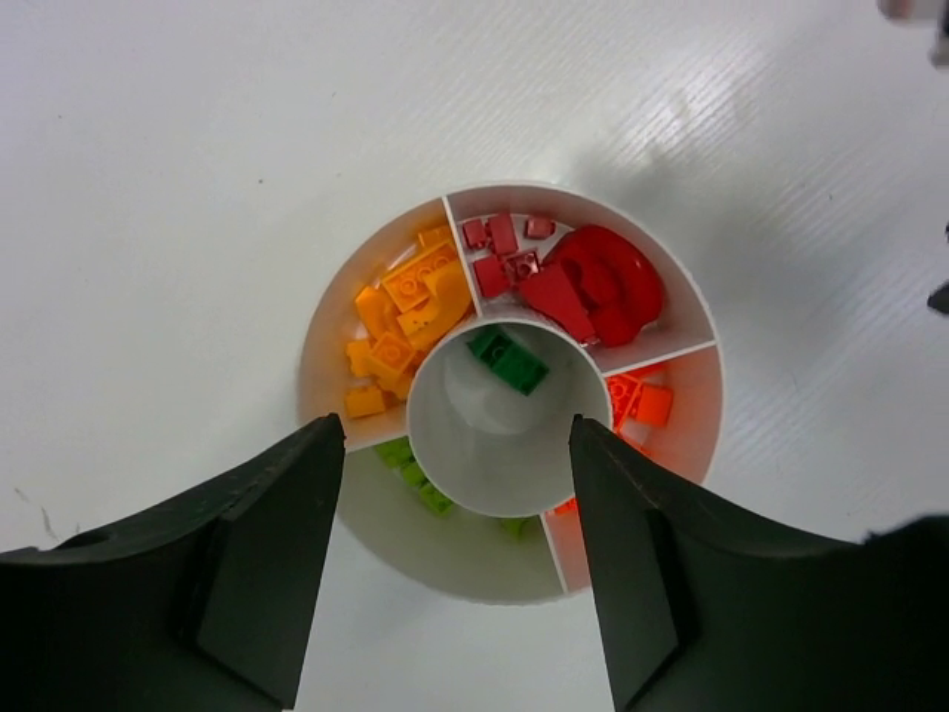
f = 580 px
1. Determine whether the gripper is lined up with the orange brick at pixel <404, 282> to a tolerance of 2.3 cm.
no
2. What lateral offset separates the small green brick at pixel <396, 453> from the gripper's fingertips? Answer in a sentence.
My estimate is 3.1 cm left.
3. Distance the end effector must still advance to draw even with the small green brick at pixel <396, 453>? Tell me briefly.
5.7 cm forward.
